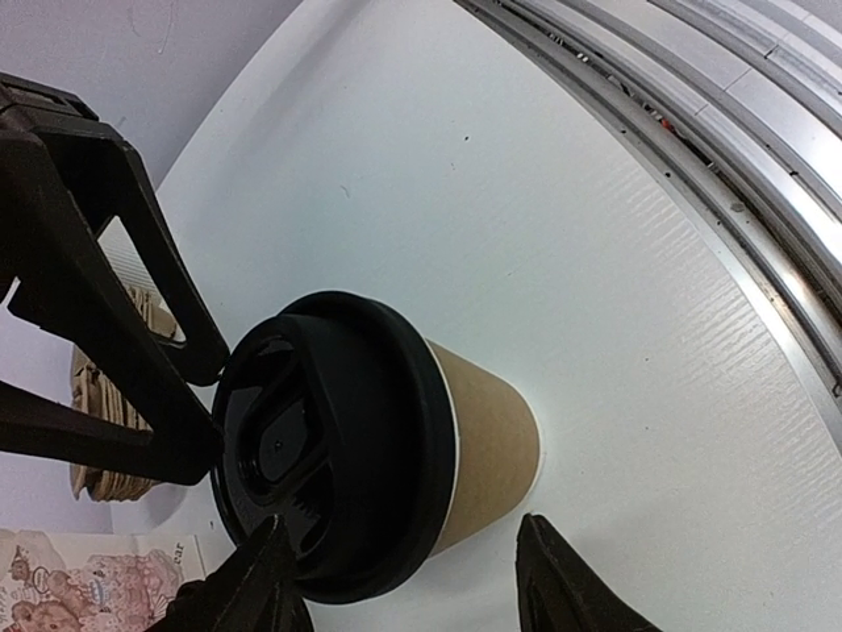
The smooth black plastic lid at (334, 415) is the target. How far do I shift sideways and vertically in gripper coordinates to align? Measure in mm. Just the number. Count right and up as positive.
[-15, 30]
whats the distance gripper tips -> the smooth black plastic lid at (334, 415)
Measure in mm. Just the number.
34
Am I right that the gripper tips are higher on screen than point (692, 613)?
yes
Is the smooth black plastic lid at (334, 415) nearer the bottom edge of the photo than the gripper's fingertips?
no
